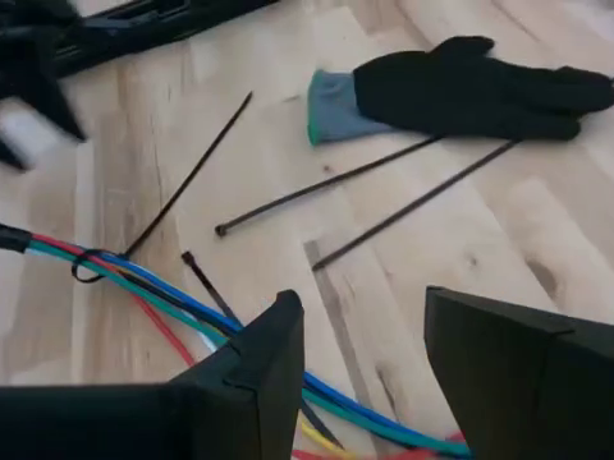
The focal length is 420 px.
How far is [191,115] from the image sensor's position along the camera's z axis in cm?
40.4

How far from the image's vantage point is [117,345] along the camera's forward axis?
0.289 meters

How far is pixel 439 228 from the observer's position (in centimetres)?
28.7

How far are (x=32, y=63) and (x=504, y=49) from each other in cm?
37.9

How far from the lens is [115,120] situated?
42.4 cm

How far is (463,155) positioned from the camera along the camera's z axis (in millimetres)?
315

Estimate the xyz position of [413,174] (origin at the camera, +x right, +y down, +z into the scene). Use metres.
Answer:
(0.082, -0.043, 0.315)

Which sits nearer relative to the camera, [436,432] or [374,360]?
[436,432]

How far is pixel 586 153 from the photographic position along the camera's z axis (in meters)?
0.295

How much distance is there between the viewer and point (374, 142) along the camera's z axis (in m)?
0.340

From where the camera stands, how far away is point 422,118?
327 millimetres

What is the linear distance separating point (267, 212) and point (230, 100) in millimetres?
146

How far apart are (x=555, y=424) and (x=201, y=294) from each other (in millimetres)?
265

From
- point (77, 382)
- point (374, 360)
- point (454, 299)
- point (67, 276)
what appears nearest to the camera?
point (454, 299)

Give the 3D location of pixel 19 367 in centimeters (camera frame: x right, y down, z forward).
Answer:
(-20.1, 9.7, 29.6)

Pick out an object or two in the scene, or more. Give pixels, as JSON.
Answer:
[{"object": "black zip tie", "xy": [86, 266]}]

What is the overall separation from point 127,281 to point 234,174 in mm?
122

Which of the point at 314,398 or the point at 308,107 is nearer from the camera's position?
the point at 314,398
